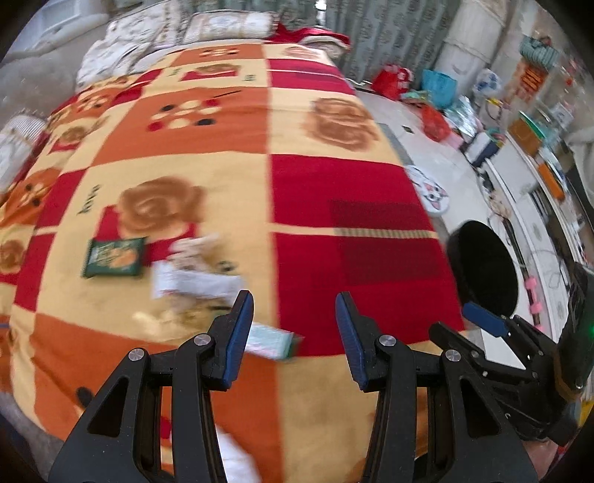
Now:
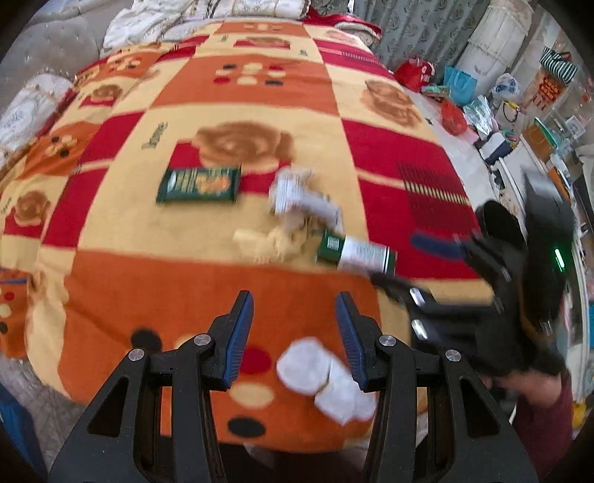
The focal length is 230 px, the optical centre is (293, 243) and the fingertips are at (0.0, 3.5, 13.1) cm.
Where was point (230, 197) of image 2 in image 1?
[135, 273]
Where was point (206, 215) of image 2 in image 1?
[119, 289]
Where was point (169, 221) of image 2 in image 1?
[93, 293]
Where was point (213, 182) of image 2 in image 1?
[123, 256]
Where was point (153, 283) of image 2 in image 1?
[84, 350]
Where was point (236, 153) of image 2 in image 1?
[149, 218]
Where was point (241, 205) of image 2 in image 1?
[147, 279]
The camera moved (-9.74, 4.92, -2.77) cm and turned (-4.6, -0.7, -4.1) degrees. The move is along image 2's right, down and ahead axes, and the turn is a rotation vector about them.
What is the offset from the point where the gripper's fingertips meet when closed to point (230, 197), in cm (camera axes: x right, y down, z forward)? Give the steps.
In image 1: (135, 273)
Lens distortion: too large to triangulate
Estimated depth ≈ 22.3 cm
Right of the camera ≈ -6.4 cm
Down from the camera ≈ -4.6 cm
Offset = (right, down, depth) - fingertips = (-6.4, -4.6, 22.3) - (0.0, 3.5, 13.1) = (-6.4, -8.1, 9.2) cm
Between the fingers? no
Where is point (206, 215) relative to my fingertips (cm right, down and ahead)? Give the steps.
In image 1: (119, 289)
Lens distortion: too large to triangulate
Estimated depth ≈ 22.2 cm
Right of the camera ≈ -9.0 cm
Down from the camera ≈ -2.8 cm
Offset = (right, down, depth) - fingertips = (-9.0, -2.8, 22.2) - (0.0, 3.5, 13.1) = (-9.0, -6.3, 9.1) cm
Between the fingers? no
